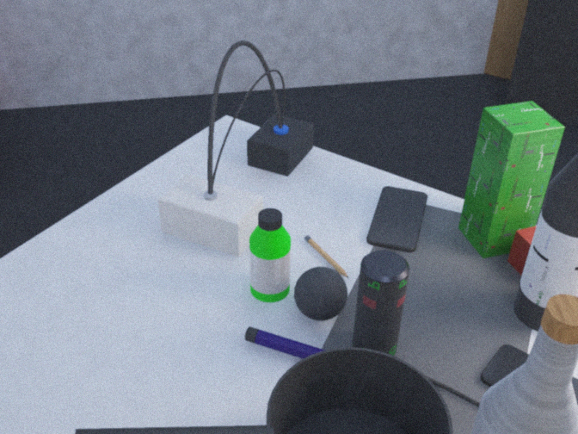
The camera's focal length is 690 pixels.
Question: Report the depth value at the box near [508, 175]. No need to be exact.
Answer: 88cm.

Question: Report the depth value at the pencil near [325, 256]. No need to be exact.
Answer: 95cm.

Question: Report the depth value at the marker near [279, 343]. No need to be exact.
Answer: 81cm.

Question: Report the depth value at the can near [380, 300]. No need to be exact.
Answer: 74cm.

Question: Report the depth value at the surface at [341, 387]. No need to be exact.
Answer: 73cm.

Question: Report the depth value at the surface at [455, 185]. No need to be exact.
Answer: 255cm.

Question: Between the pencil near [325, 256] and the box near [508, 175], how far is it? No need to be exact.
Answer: 26cm.

